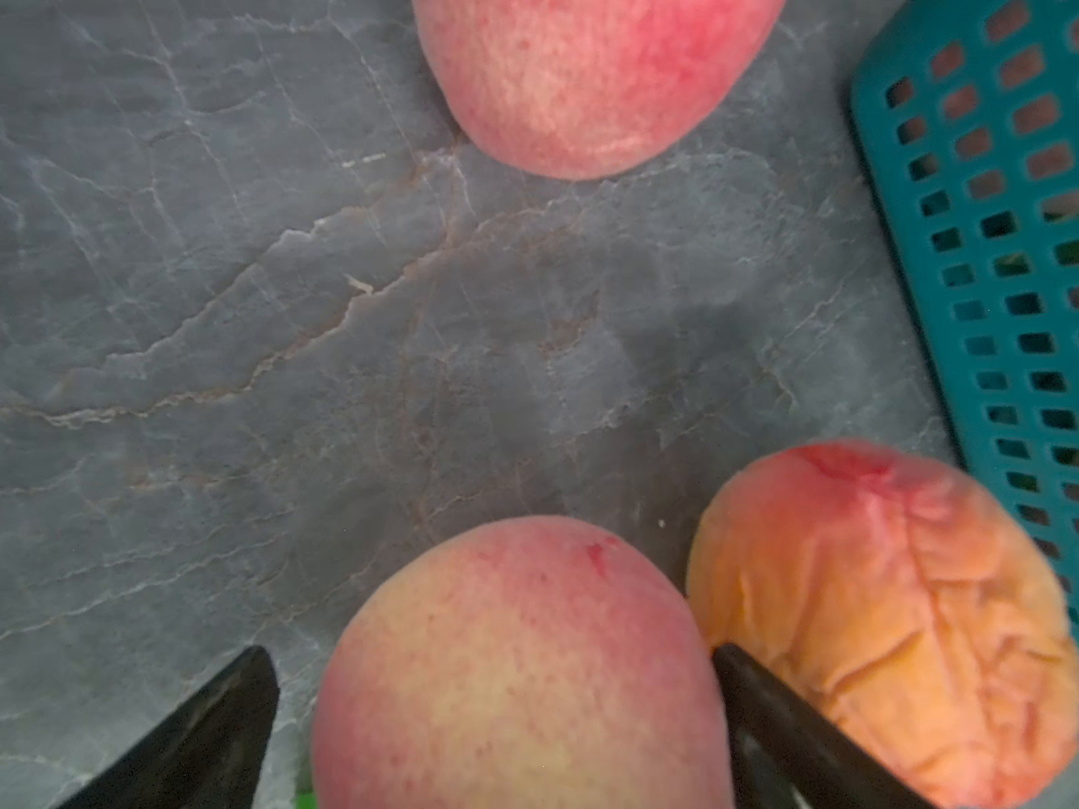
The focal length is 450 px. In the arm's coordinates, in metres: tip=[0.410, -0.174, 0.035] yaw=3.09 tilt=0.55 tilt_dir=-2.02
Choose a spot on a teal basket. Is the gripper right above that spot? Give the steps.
Teal basket: pixel (994, 88)
Going straight down, the gripper lands at: (489, 665)
Error right in the image ≈ 0.122 m
Error up in the image ≈ 0.123 m
Image right, in the arm's axes = (cos(yaw), sin(yaw)) = (cos(3.09), sin(3.09)) = (-0.999, 0.052)
Image up, in the arm's axes = (-sin(yaw), cos(yaw)) = (-0.052, -0.999)
Move = error right × image right + error up × image up = 0.122 × (-0.999, 0.052) + 0.123 × (-0.052, -0.999) = (-0.128, -0.117) m
New position = tip + move = (0.410, -0.174) + (-0.128, -0.117) = (0.282, -0.291) m
Distance to move = √((-0.128)² + (-0.117)²) = 0.173 m
Lined up (within 0.02 m)? 0.173 ≥ 0.02, so no
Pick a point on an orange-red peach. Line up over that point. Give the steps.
Orange-red peach: pixel (522, 683)
Going straight down, the gripper lands at: (489, 665)
Error right in the image ≈ -0.003 m
Error up in the image ≈ 0.013 m (as if seen from straight overhead; perspective puts the point's pixel below the landing spot)
Image right, in the arm's axes = (cos(yaw), sin(yaw)) = (cos(3.09), sin(3.09)) = (-0.999, 0.052)
Image up, in the arm's axes = (-sin(yaw), cos(yaw)) = (-0.052, -0.999)
Move = error right × image right + error up × image up = -0.003 × (-0.999, 0.052) + 0.013 × (-0.052, -0.999) = (0.002, -0.013) m
New position = tip + move = (0.410, -0.174) + (0.002, -0.013) = (0.412, -0.187) m
Distance to move = √(0.002² + (-0.013)²) = 0.013 m
Already lined up (within 0.02 m)? 0.013 < 0.02, so yes
